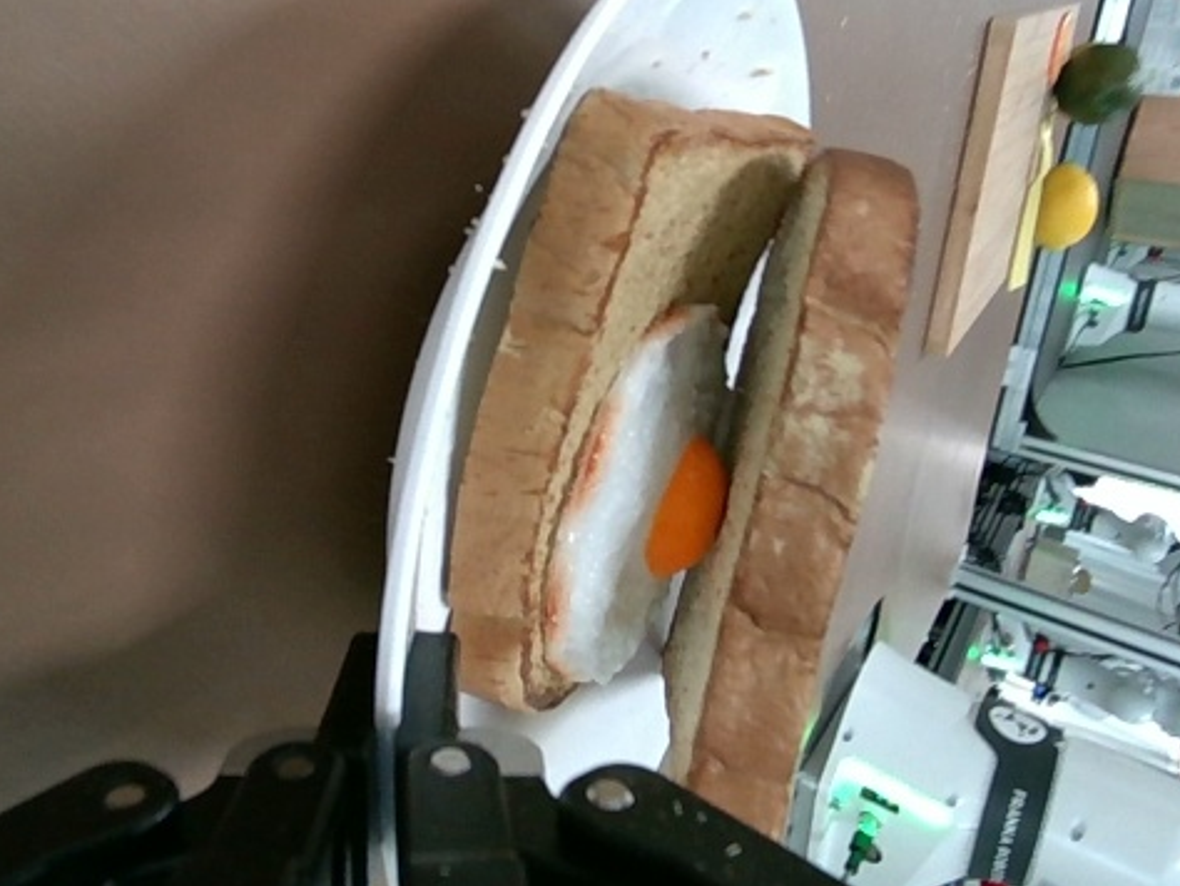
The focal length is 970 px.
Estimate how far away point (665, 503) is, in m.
0.201
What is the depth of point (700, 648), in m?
0.188
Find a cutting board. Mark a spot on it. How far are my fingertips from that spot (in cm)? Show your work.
Where the fingertips would meet: pixel (398, 689), depth ≈ 16.4 cm
Cutting board: pixel (1024, 51), depth ≈ 68.7 cm
Ahead = object depth − fingertip depth = 68.7 − 16.4 = 52.3 cm
Right of the fingertips ≈ 41.7 cm
Down from the fingertips ≈ -25.9 cm
Distance = √(ahead² + right² + down²) = √(52.3² + 41.7² + (-25.9)²) = 71.7 cm
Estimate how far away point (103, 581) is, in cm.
14.9
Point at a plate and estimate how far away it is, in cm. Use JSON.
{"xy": [695, 26], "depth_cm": 20.2}
